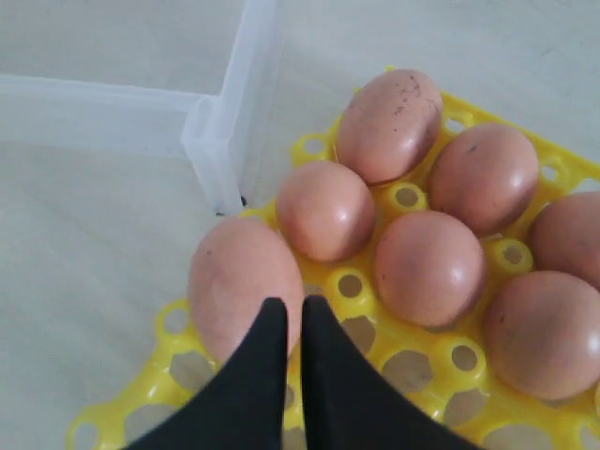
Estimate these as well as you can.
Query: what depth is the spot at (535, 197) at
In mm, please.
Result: 195 mm, roughly.
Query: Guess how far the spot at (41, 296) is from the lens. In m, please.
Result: Somewhere near 0.23 m.
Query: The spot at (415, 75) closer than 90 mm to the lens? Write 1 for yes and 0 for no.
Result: 0
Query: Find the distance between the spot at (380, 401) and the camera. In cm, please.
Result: About 7 cm from the camera.
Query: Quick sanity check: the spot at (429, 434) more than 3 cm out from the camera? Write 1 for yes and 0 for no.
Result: 1
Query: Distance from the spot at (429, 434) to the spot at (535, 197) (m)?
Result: 0.16 m or so.
